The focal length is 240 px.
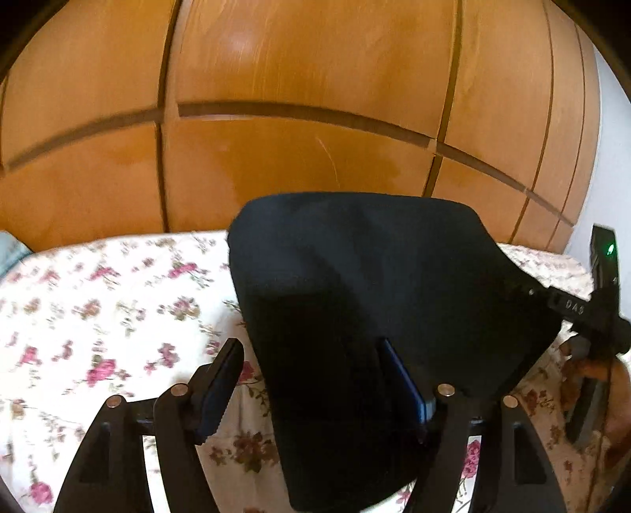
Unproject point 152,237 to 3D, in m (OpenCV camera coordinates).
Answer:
(-0.196, -0.045, 0.253)

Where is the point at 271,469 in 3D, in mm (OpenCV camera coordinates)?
(-20, 105, 97)

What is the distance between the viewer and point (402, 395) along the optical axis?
0.267 feet

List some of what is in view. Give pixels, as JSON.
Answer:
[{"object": "floral bedsheet", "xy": [99, 316]}, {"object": "black pants", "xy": [375, 300]}]

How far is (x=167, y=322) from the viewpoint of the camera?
163mm

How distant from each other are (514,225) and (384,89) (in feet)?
1.68

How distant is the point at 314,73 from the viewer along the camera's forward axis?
0.22m

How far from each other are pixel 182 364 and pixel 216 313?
0.05 m

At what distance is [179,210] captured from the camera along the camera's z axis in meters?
0.28

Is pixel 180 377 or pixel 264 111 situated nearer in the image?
pixel 180 377

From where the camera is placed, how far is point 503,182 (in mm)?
379

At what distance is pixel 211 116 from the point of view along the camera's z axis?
225mm

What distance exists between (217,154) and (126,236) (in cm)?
17.7

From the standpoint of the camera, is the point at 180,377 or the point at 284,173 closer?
the point at 180,377

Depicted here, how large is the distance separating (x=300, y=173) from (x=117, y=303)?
0.26 metres

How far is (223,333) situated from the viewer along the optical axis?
0.550 ft

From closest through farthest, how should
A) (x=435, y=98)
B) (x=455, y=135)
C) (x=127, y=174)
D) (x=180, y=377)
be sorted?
1. (x=180, y=377)
2. (x=127, y=174)
3. (x=435, y=98)
4. (x=455, y=135)

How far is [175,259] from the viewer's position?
0.23 metres
